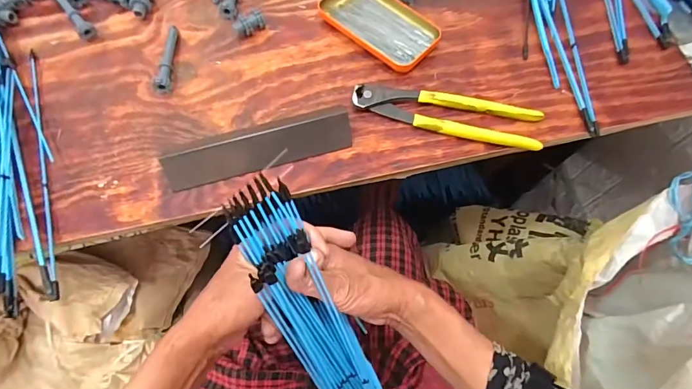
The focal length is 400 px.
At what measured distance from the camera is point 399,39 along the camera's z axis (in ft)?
1.56

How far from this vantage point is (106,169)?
42.5cm

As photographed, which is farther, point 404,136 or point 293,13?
point 293,13

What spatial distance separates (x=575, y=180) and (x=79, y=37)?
1.12 m

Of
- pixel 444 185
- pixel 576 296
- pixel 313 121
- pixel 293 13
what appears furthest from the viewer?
pixel 444 185

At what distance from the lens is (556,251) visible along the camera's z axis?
0.58 meters

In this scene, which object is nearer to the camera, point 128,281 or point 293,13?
point 293,13

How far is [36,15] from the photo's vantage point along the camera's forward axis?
0.53 m

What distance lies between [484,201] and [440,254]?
0.28 metres

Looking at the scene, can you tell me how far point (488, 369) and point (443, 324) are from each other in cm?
4.9

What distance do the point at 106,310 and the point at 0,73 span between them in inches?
13.69

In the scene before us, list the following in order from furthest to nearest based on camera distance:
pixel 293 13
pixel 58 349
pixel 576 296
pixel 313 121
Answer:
1. pixel 58 349
2. pixel 293 13
3. pixel 576 296
4. pixel 313 121

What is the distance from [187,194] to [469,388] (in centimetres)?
32.1

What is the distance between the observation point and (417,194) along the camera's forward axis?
99.3 centimetres

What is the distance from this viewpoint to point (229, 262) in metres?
0.34

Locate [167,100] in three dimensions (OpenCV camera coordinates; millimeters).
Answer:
(-205, -108, 456)

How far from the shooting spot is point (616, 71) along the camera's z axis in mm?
452

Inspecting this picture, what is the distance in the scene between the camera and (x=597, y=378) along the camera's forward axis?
59.3 centimetres

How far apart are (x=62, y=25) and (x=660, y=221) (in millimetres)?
823

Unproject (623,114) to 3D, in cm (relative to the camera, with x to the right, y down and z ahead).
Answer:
(31.2, -9.0, 43.4)

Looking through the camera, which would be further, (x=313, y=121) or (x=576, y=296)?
(x=576, y=296)

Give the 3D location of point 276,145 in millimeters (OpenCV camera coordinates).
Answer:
(-70, -51, 407)

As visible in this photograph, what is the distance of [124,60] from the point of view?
1.591ft
